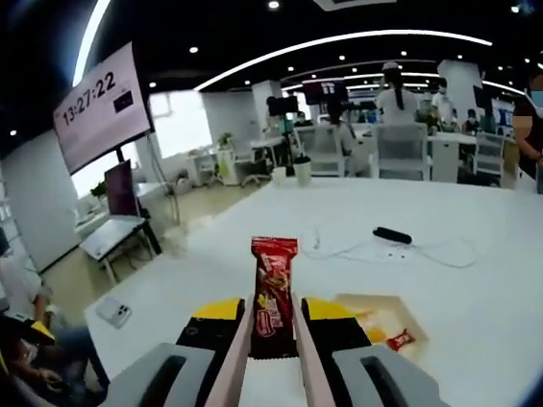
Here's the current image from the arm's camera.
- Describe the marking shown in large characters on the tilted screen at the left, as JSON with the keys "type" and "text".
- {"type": "digital time", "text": "13:27:22"}
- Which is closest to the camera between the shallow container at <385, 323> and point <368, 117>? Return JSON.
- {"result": "shallow container at <385, 323>"}
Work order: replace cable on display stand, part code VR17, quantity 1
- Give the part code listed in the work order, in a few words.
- VR17
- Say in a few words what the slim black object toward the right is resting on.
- the white table
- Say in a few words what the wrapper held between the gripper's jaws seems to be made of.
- shiny plastic film
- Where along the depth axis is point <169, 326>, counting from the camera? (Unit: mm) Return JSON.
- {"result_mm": 343}
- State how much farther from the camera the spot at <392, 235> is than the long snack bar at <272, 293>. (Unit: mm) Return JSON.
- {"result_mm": 348}
